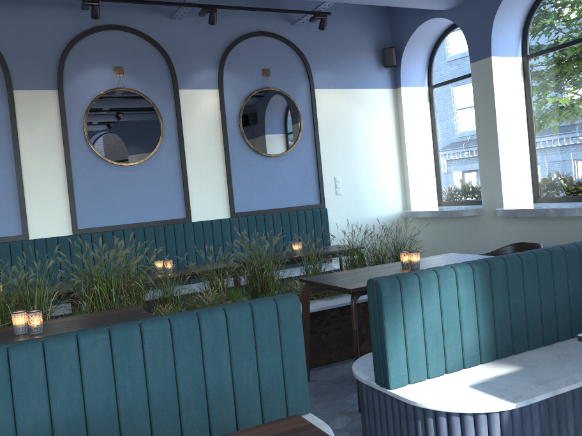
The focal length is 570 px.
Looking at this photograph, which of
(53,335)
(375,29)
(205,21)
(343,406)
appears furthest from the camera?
(375,29)

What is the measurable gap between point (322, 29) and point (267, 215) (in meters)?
2.30

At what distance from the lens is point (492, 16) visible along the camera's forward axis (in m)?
6.20

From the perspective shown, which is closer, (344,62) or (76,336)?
(76,336)

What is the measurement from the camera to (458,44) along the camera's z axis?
7376mm

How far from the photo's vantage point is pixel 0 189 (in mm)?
5640

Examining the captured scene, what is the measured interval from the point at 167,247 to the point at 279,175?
5.47ft

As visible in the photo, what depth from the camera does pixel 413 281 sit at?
2.61 m

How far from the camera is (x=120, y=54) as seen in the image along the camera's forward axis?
616 cm

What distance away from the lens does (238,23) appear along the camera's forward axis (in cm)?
679

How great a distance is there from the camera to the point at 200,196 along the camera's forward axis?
21.5 ft

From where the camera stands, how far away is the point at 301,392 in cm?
235

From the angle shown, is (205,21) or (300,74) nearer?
(205,21)

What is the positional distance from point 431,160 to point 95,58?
4.60 metres

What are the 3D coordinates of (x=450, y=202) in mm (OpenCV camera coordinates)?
(2182, -215, 7791)

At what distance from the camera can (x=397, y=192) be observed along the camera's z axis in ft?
25.7

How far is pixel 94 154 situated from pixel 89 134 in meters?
0.22

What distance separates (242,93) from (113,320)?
4.20m

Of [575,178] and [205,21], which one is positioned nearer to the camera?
[575,178]

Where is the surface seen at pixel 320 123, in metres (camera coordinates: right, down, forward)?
(0.37, -1.22, 7.28)

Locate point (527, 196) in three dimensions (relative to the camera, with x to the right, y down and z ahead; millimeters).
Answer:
(2707, -245, 6522)

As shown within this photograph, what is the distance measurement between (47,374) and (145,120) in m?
4.71

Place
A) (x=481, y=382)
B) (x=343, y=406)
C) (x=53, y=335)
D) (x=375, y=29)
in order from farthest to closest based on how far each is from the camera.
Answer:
(x=375, y=29) → (x=343, y=406) → (x=481, y=382) → (x=53, y=335)
